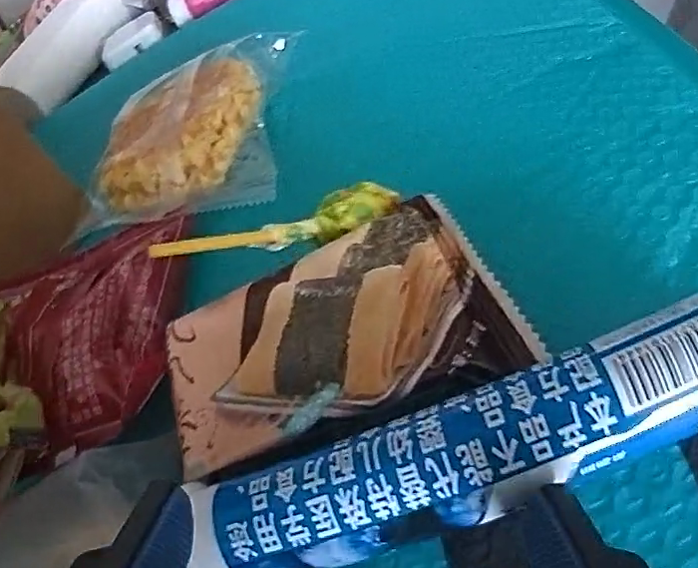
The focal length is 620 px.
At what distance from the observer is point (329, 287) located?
16.8 centimetres

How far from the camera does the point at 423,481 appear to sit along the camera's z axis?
117 millimetres

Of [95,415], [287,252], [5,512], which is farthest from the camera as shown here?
[287,252]

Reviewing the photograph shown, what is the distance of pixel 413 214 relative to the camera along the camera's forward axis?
0.567ft

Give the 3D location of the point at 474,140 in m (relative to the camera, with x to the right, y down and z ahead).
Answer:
(0.044, -0.052, 0.213)

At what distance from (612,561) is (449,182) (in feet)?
0.481

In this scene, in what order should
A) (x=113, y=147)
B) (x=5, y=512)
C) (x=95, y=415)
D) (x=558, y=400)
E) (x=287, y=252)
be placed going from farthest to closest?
1. (x=113, y=147)
2. (x=287, y=252)
3. (x=95, y=415)
4. (x=5, y=512)
5. (x=558, y=400)

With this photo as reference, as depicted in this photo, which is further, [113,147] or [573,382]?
[113,147]

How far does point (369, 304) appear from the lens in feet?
0.525

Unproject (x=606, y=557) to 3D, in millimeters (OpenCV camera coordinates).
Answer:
(40, 42, 82)

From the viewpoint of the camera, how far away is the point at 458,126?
0.220m

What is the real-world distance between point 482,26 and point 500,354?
177 mm

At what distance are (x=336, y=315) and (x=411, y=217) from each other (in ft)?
0.118

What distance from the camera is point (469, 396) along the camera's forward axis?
4.95 inches

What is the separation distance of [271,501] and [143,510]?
1.32 inches

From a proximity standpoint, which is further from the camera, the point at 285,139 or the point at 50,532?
the point at 285,139

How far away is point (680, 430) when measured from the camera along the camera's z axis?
0.111 meters

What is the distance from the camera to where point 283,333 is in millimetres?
166

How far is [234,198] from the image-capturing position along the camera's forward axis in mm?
240

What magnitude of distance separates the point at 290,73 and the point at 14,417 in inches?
8.69

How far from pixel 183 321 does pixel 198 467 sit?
0.049m

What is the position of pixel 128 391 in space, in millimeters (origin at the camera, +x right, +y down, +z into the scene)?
(-65, 31, 170)

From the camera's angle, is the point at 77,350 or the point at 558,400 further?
the point at 77,350
